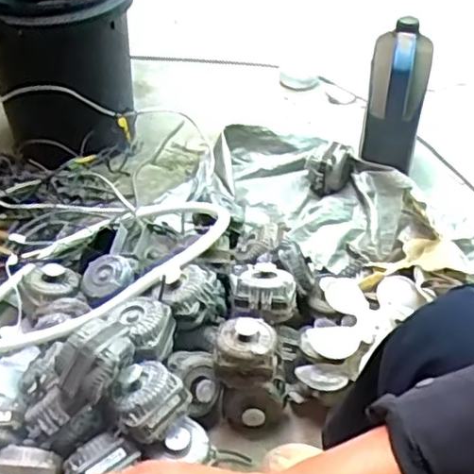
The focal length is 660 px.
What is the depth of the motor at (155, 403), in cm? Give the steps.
Opposite edges: (174, 373), (119, 431)
Real span ≈ 9.9 cm
Span in pixels = √((174 − 119)² + (431 − 373)²) = 80 px
Depth = focal length × real span / span in pixels = 660 × 9.9 / 80 = 81.7 cm
